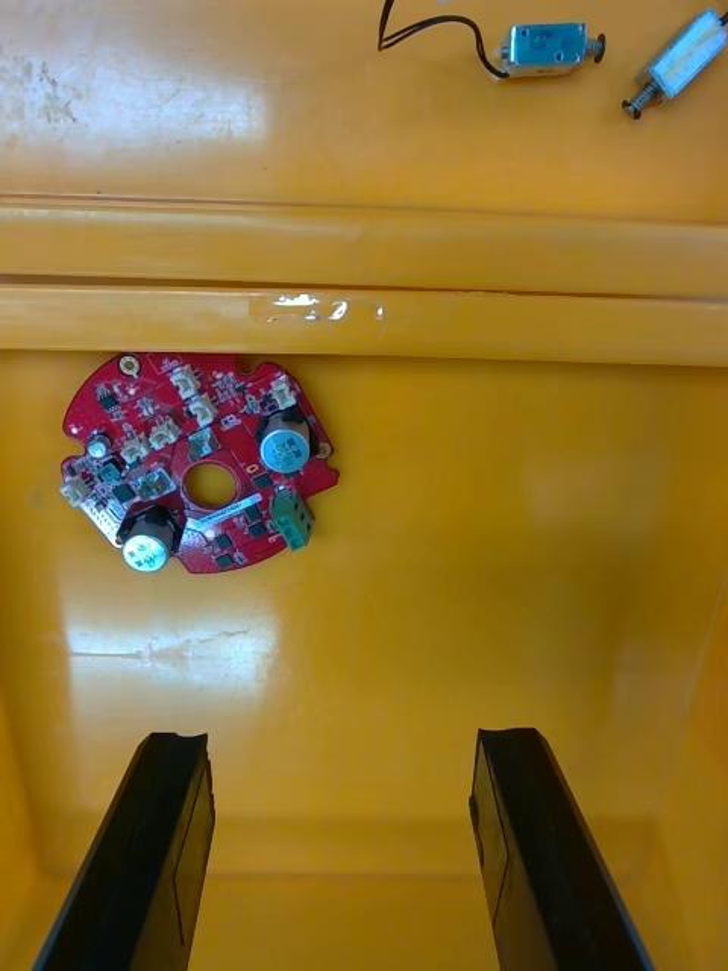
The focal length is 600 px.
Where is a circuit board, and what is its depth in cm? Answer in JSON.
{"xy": [137, 433], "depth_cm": 20.3}
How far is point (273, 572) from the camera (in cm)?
23.7
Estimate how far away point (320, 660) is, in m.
0.252
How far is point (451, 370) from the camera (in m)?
0.208
